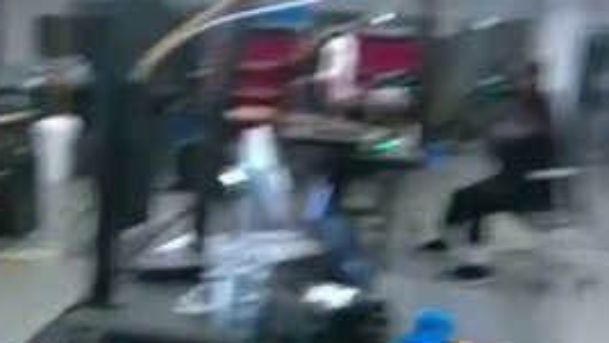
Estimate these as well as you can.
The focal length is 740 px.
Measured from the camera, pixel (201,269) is 1363 millimetres away.
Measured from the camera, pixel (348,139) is 4742 millimetres away.
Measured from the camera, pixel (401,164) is 4879 millimetres away.
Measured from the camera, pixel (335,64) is 4914 millimetres away.
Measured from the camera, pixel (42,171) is 5260 millimetres away.
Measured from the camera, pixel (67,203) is 5732 millimetres away.
